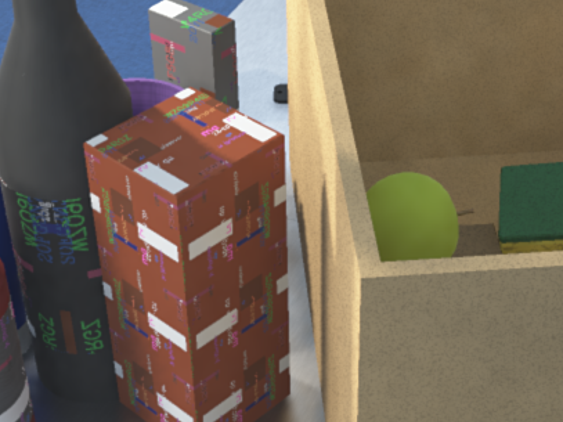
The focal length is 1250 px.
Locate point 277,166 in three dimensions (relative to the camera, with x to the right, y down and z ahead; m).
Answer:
(-0.002, -0.023, 0.641)

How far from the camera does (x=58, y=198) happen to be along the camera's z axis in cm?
65.3

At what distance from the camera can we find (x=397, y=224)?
692 millimetres

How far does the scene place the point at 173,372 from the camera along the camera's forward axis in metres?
0.677

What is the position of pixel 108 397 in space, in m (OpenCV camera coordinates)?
(-0.103, 0.111, 0.743)

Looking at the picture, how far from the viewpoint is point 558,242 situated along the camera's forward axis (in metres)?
0.738

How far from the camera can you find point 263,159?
0.630m

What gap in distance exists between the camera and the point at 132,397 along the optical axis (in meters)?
0.729

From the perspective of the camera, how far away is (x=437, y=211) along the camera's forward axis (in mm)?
695

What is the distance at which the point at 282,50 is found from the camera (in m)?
1.077

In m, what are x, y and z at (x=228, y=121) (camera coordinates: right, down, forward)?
(-0.027, -0.046, 0.645)

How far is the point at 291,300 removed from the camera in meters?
0.815
